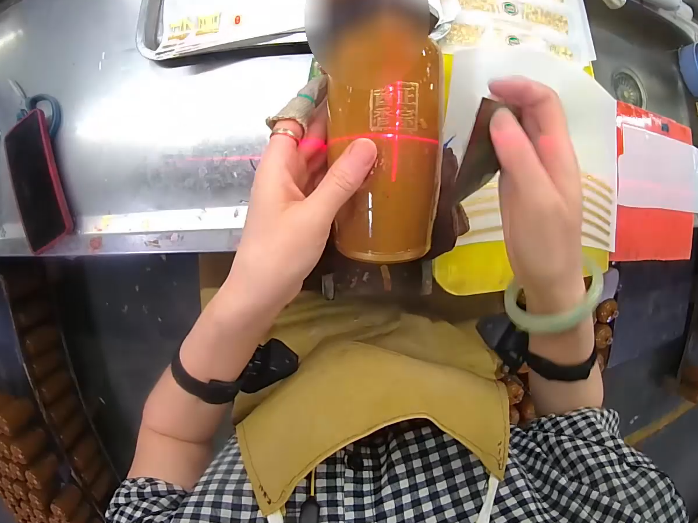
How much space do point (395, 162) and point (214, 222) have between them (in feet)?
0.677

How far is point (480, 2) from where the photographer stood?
0.315 m

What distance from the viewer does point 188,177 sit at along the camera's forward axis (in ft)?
1.090

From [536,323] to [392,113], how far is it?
0.168 metres

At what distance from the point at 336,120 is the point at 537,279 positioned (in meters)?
0.168

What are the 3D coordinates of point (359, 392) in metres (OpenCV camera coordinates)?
(0.006, 0.080, 0.209)

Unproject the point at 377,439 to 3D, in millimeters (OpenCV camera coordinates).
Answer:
(20, 130, 238)

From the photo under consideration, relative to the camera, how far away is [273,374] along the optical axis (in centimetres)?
30.6

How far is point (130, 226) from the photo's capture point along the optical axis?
330 millimetres

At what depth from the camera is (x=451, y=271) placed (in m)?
0.350

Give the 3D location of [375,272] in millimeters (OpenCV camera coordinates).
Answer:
(25, 10, 344)

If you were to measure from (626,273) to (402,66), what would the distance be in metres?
1.275

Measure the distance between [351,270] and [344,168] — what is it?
146 mm

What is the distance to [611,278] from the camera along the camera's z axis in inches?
32.39

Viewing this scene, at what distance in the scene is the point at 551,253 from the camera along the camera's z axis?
0.177 meters

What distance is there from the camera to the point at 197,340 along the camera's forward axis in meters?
0.241

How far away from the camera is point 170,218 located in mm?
334

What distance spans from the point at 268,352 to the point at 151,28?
0.367 meters
